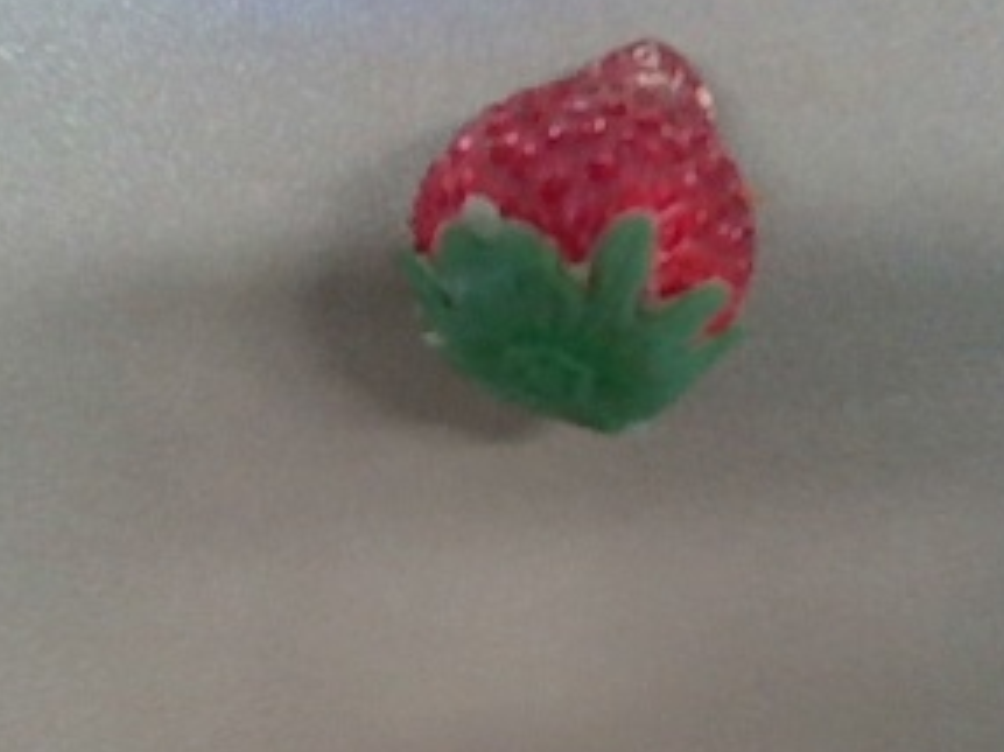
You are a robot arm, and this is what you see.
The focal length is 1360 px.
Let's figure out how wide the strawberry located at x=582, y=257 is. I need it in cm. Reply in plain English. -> The strawberry located at x=582, y=257 is roughly 3.2 cm across.
